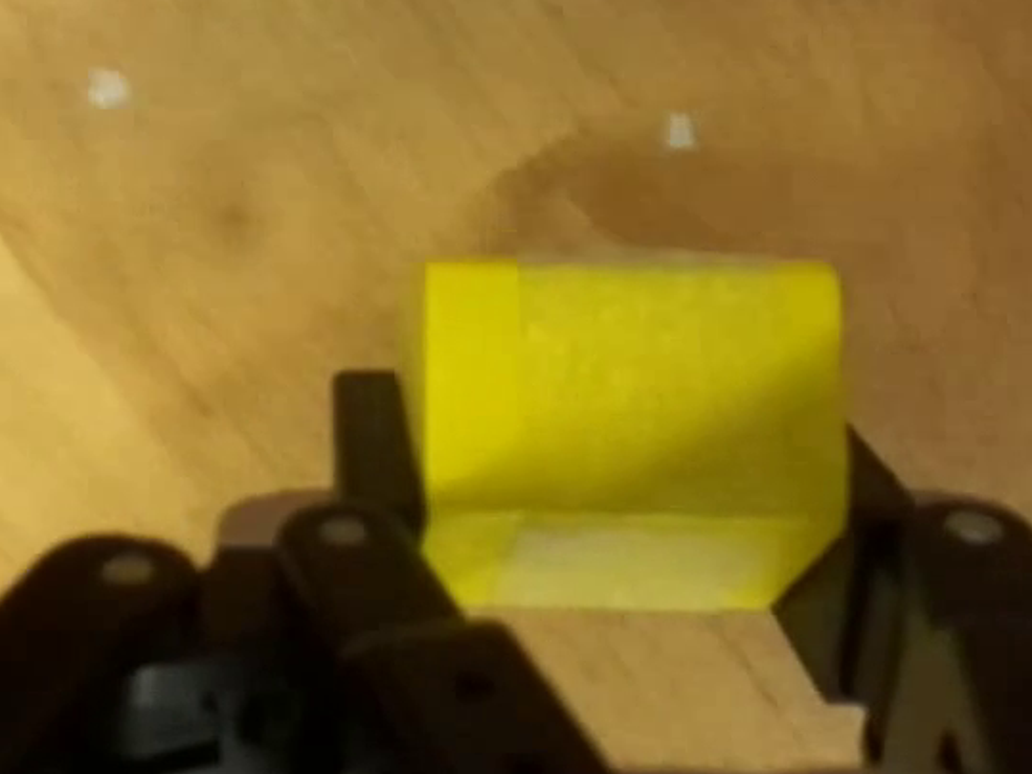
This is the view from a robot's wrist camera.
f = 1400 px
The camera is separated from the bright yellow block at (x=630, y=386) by 14.0 centimeters.
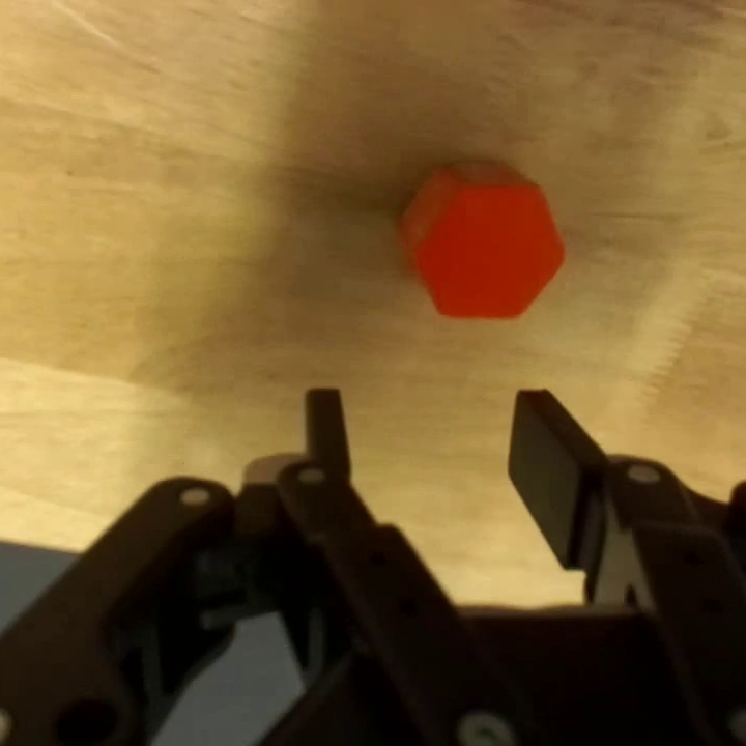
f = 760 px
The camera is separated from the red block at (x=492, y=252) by 17.9 centimeters.
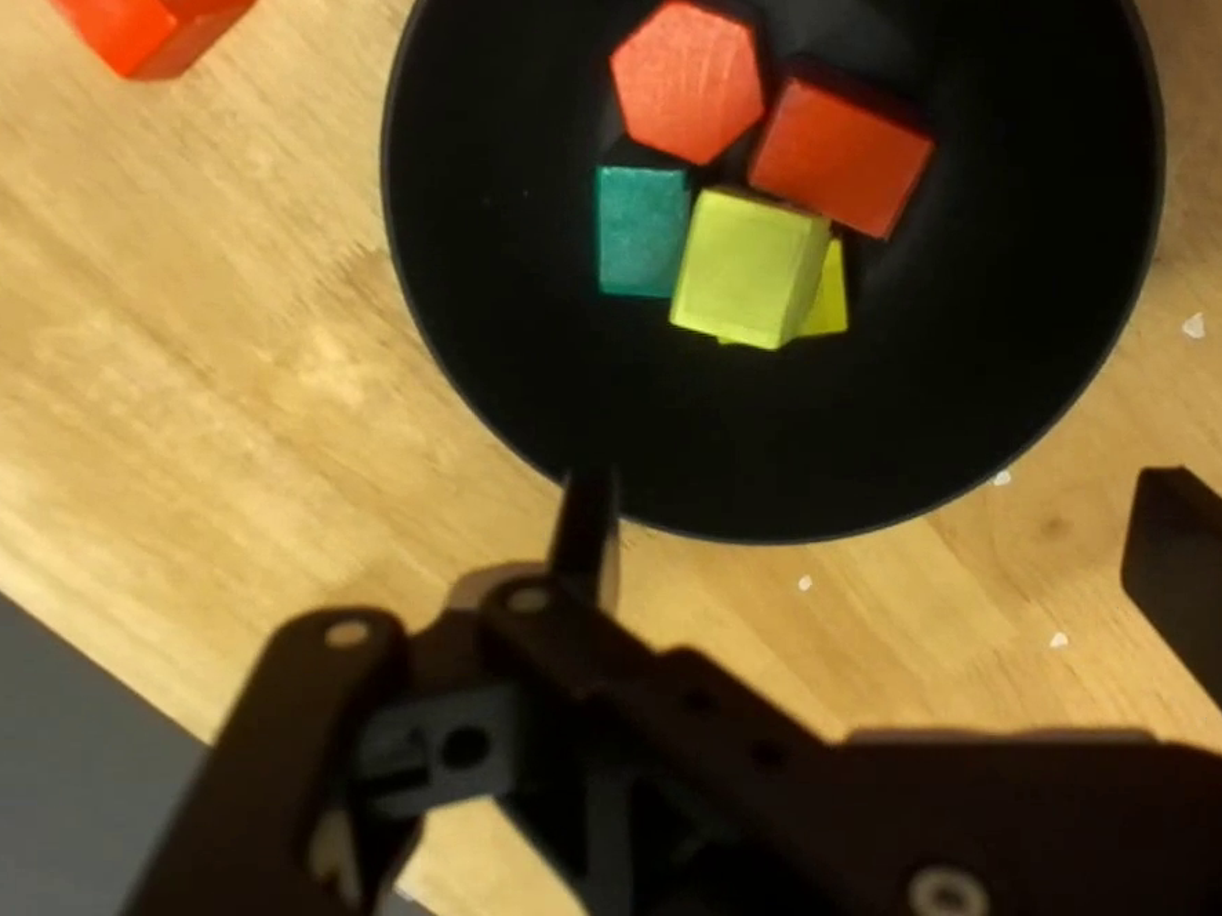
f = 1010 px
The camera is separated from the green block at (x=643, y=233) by 26.0 centimeters.
